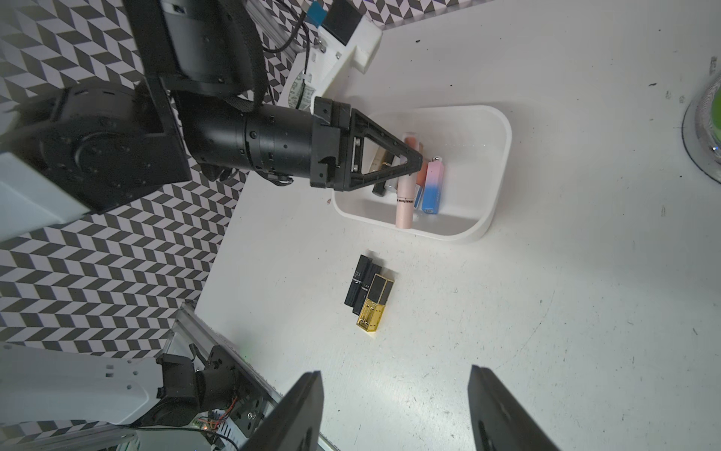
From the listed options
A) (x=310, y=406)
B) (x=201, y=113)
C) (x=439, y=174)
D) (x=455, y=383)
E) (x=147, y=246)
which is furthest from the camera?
(x=147, y=246)

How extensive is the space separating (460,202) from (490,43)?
0.835 ft

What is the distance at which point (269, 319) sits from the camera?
47.0 cm

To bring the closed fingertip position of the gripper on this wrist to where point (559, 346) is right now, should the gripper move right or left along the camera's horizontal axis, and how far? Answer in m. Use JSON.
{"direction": "right", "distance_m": 0.182}

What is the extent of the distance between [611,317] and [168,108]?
0.419 metres

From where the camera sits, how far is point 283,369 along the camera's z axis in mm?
422

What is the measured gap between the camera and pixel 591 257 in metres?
0.265

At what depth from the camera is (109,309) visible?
0.551 metres

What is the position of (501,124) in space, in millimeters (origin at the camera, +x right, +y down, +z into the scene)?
(145, -119, 293)

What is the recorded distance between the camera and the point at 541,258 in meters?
0.286

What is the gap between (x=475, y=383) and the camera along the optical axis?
0.256ft

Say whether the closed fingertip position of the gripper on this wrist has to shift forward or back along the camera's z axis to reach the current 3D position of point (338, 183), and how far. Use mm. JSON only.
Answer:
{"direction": "forward", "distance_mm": 130}

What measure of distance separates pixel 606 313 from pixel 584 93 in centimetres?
24.6

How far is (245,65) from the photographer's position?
192 millimetres

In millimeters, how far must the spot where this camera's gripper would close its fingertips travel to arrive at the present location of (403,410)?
271

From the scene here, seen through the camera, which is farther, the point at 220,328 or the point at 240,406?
the point at 220,328

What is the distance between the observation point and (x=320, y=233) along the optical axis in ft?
1.527

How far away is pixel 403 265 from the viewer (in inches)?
14.41

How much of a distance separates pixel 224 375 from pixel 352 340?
0.267 meters

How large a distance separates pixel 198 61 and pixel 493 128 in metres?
0.304

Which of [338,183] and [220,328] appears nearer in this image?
[338,183]

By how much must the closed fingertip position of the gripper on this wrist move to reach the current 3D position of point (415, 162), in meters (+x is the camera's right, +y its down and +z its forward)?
(0.036, -0.121, 0.168)

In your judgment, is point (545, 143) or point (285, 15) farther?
point (285, 15)

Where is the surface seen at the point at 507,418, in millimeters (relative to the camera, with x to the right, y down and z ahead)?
(31, 41, 60)

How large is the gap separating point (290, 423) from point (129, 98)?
0.238m

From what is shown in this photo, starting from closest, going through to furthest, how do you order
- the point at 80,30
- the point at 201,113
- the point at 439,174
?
1. the point at 201,113
2. the point at 439,174
3. the point at 80,30

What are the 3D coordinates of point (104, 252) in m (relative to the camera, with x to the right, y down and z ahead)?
(-0.572, 0.034, 0.526)
